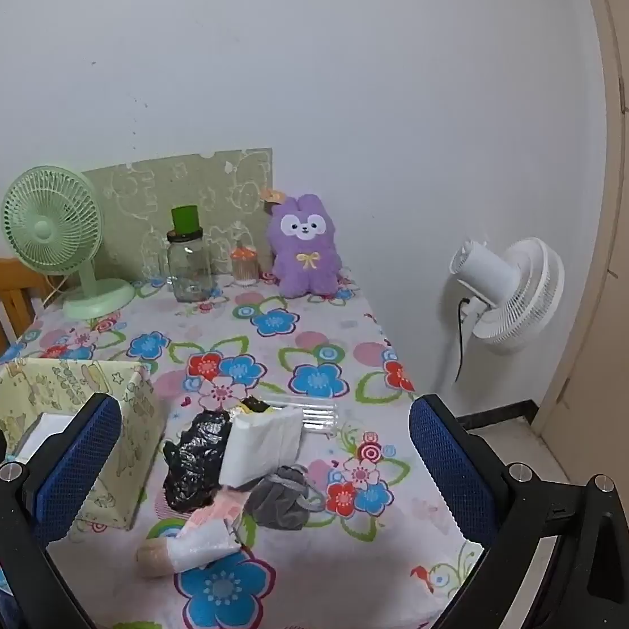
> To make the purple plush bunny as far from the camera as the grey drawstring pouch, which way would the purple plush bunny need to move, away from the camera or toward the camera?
toward the camera
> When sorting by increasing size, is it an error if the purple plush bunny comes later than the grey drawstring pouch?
no
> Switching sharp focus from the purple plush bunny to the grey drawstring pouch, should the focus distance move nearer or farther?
nearer
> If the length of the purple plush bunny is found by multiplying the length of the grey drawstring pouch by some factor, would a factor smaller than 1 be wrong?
yes
